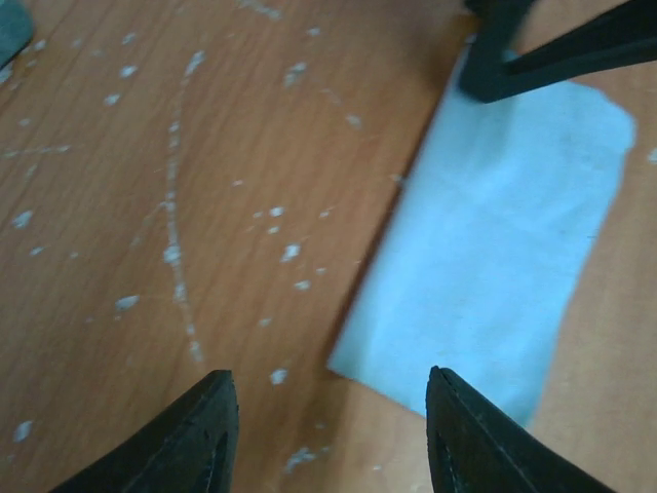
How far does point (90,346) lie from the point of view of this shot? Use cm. about 12.9 cm
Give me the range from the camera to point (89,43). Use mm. about 149 mm
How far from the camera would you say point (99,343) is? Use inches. about 5.1 in
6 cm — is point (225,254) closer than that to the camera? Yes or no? no
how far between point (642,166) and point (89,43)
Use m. about 0.215 m
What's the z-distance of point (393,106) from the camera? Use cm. about 15.2 cm
